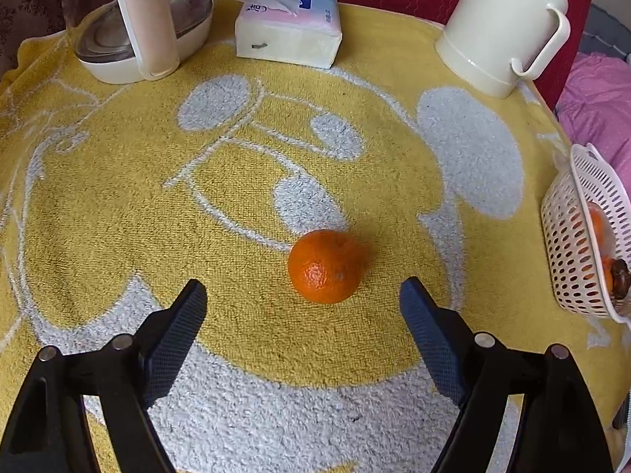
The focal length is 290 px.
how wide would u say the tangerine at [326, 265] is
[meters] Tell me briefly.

The tangerine at [326, 265] is approximately 0.040 meters in width.

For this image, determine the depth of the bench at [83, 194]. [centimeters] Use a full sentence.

The camera sees the bench at [83, 194] at a depth of 15.9 centimeters.

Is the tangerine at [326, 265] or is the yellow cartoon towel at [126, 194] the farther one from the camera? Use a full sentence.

Looking at the tangerine at [326, 265] and the yellow cartoon towel at [126, 194], the one further back is the yellow cartoon towel.

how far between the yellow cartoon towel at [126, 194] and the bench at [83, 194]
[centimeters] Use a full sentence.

The real-world distance between the yellow cartoon towel at [126, 194] and the bench at [83, 194] is approximately 3.5 centimeters.

